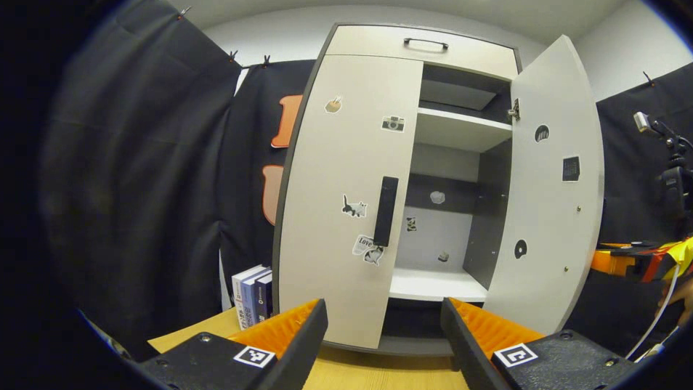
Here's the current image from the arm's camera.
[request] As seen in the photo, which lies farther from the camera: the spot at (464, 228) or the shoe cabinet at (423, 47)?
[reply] spot at (464, 228)
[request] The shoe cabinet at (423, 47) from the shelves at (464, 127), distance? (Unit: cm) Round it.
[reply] 26
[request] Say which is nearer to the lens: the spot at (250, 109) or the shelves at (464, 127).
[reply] shelves at (464, 127)
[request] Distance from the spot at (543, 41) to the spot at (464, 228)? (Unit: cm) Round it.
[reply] 178
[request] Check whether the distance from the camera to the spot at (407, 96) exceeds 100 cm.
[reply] no
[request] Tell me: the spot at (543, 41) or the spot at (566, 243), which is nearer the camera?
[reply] spot at (566, 243)
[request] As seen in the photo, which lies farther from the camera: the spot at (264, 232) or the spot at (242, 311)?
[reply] spot at (264, 232)
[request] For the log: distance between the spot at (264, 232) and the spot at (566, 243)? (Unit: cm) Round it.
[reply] 114
